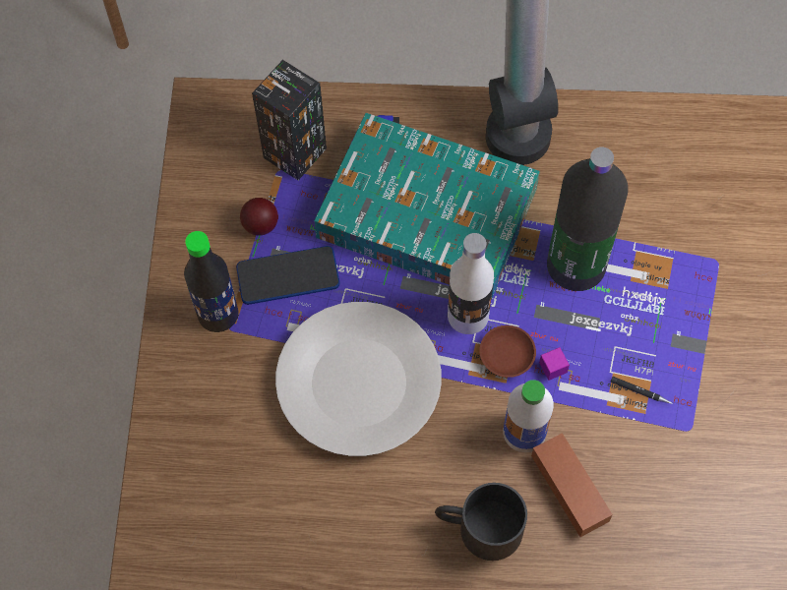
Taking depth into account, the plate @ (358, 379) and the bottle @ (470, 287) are 0.2m apart.
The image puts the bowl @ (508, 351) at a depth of 2.1m.
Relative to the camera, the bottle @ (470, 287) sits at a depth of 1.9m.
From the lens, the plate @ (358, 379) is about 2.0m away.
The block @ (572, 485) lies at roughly 1.9m from the camera.
